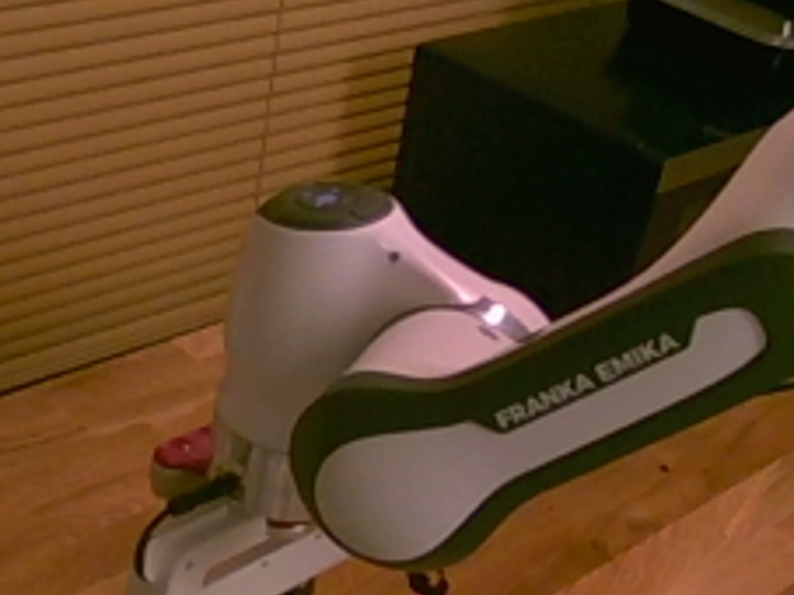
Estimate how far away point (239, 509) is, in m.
0.775
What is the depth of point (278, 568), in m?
0.818
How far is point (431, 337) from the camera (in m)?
0.663
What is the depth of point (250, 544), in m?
0.790
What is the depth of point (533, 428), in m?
0.590
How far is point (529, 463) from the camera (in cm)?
59.8
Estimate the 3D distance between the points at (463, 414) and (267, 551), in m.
0.231
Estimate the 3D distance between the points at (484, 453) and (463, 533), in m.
0.042
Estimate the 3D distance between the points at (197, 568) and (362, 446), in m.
0.176
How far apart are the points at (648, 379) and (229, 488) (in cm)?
26.7
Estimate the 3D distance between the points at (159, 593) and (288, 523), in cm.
8.4
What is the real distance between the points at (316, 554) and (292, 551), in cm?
2.6
